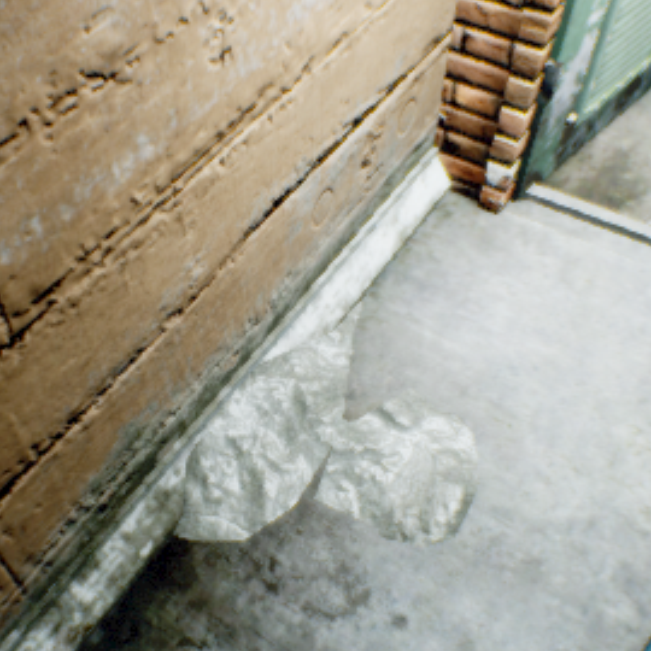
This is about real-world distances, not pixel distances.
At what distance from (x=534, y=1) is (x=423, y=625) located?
1.79 metres

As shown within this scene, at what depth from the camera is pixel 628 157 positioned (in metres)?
3.18

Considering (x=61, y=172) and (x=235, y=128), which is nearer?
(x=61, y=172)

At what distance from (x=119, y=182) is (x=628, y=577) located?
1628mm

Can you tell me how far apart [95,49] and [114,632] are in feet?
4.65

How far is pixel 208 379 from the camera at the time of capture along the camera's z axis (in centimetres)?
209

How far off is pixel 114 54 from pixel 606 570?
1736mm

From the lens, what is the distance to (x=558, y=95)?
8.86 ft

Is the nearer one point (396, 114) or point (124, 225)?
point (124, 225)

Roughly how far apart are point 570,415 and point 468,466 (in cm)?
38

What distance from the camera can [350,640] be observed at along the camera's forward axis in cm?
192

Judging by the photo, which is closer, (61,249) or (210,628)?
(61,249)

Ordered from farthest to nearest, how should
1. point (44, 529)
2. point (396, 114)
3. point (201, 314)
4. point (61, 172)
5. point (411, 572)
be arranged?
point (396, 114)
point (411, 572)
point (201, 314)
point (44, 529)
point (61, 172)

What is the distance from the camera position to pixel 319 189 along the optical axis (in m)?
2.21

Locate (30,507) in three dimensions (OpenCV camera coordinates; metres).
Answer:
(-0.64, 0.39, 1.59)

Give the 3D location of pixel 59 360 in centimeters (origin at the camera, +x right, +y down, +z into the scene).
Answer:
(-53, 7, 147)

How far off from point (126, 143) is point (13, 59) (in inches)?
12.2

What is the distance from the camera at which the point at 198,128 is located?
5.14 ft

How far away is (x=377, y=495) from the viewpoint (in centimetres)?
217

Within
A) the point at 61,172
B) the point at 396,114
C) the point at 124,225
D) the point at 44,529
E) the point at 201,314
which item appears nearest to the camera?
the point at 61,172

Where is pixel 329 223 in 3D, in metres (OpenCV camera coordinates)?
(0.00, -0.30, 2.37)

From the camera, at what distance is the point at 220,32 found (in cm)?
150

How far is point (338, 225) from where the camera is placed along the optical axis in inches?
96.4
